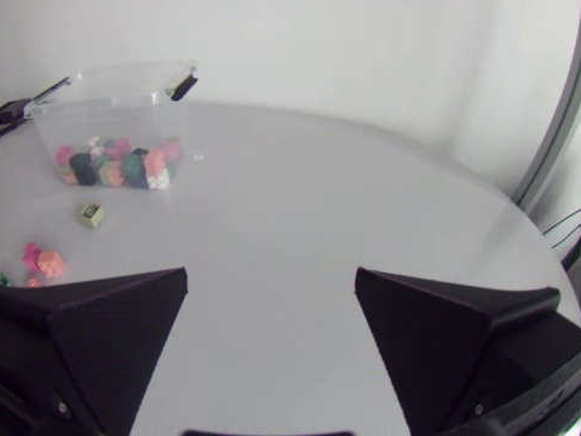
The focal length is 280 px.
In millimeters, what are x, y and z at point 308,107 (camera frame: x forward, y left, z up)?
(690, -49, 293)

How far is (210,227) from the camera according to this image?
37.4 centimetres

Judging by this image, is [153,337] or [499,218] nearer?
[153,337]

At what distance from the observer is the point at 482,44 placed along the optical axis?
1.563 ft

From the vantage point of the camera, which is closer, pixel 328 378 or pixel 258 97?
pixel 328 378

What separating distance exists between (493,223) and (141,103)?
2.117 ft

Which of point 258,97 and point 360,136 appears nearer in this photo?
point 360,136

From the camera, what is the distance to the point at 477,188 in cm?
54.2

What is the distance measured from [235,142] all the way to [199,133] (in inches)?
3.61

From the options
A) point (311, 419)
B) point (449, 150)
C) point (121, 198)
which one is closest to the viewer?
point (311, 419)

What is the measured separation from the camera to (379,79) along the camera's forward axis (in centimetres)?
60.9

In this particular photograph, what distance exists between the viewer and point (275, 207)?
0.42 meters

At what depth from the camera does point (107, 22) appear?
514 mm

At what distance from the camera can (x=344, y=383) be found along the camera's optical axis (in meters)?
0.24

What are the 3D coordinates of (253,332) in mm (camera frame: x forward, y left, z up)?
(276, 38, -123)

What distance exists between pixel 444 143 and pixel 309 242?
594mm

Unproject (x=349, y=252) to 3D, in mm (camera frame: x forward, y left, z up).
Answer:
(372, -81, -48)

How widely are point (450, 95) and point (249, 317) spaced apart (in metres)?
0.72

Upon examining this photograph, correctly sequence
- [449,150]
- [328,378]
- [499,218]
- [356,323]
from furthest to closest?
[449,150]
[499,218]
[356,323]
[328,378]

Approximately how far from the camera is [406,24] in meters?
0.50

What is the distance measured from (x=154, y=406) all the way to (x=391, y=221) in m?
0.41

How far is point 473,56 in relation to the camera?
506 mm

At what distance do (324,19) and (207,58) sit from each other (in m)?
0.32
